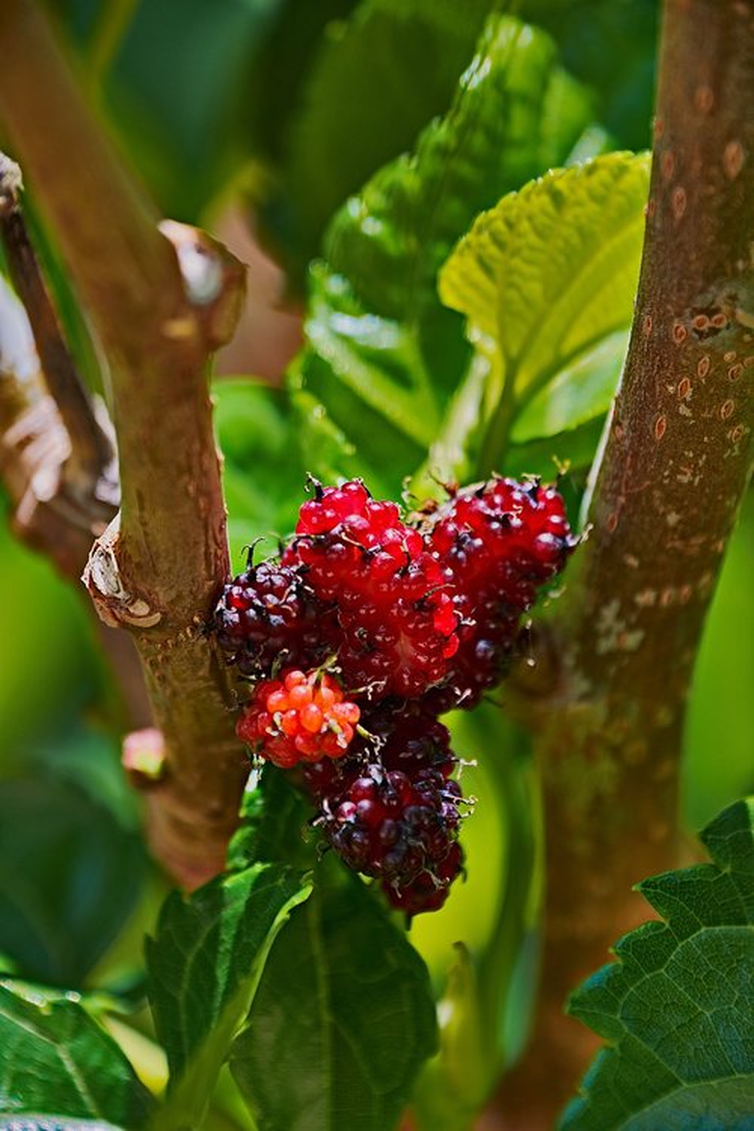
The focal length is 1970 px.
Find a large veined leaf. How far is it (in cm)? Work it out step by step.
Location: (409, 243)
Edges: (314, 460), (531, 30)
Size in the image = √((531 − 314)² + (460 − 30)²) = 482 px
Actual size ≈ 5.5 cm
Distance from the camera = focal length × actual size ÷ size in the image = 1970 × 5.5 ÷ 482 = 22.5 cm
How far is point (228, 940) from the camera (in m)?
0.183
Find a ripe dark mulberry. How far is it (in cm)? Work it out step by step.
Location: (493, 572)
Edges: (463, 704), (514, 481)
Size in the image = √((514 − 463)² + (704 − 481)²) = 229 px
Actual size ≈ 2.2 cm
Distance from the camera = focal length × actual size ÷ size in the image = 1970 × 2.2 ÷ 229 = 18.9 cm
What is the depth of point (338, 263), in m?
0.226
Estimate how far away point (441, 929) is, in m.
0.249
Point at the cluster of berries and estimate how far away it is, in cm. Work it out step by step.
Location: (388, 659)
Edges: (340, 855), (454, 490)
Size in the image = √((454 − 340)² + (855 − 490)²) = 382 px
Actual size ≈ 3.5 cm
Distance from the camera = focal length × actual size ÷ size in the image = 1970 × 3.5 ÷ 382 = 18.0 cm
